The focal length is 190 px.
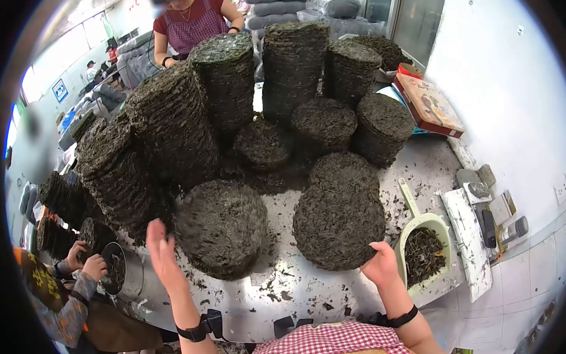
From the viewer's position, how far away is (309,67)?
20.21 inches

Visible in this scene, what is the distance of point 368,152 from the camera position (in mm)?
613

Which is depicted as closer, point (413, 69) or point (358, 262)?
point (358, 262)

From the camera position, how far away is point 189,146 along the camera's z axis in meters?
0.460

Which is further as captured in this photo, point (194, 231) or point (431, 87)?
point (431, 87)

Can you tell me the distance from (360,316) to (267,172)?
0.531 metres

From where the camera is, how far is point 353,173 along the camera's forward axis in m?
0.528

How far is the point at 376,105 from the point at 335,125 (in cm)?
19.1

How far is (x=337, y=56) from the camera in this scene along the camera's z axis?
48.8 cm

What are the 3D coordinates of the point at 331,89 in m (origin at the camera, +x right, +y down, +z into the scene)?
(0.175, -0.325, 0.635)

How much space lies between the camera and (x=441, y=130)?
0.592 m

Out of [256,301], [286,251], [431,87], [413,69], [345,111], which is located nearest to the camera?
[256,301]

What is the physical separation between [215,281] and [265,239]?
0.646 ft

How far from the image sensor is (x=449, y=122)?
576 millimetres

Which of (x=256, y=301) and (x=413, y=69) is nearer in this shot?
(x=256, y=301)

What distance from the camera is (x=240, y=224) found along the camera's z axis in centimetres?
36.6

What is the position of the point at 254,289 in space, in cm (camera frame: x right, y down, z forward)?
(-8.1, 29.9, 44.0)

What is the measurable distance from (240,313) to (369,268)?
0.354 meters

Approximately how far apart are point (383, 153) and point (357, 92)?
240 millimetres

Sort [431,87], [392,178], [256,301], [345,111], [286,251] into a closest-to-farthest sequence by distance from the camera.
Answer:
[256,301], [286,251], [345,111], [392,178], [431,87]

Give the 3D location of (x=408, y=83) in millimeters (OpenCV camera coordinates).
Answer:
(624, -486, 721)

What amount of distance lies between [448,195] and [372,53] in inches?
24.38

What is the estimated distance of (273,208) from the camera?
0.577m
